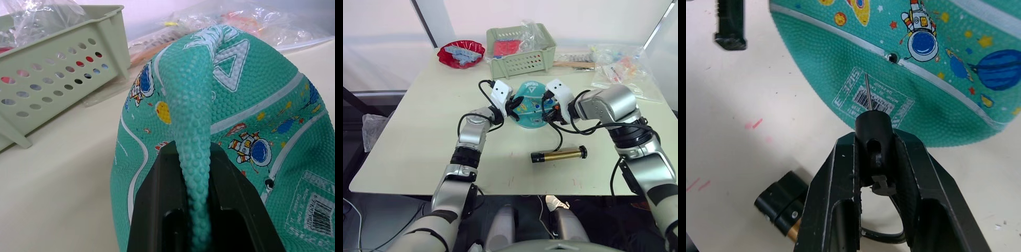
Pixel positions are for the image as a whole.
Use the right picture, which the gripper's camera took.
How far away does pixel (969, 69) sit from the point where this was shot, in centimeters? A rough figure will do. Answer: 10 cm
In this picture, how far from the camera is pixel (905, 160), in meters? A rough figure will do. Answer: 0.07 m
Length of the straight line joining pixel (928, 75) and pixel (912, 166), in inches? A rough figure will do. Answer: 3 in
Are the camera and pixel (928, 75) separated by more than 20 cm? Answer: No
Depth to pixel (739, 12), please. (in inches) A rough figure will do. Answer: 4 in
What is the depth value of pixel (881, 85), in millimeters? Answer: 138 mm
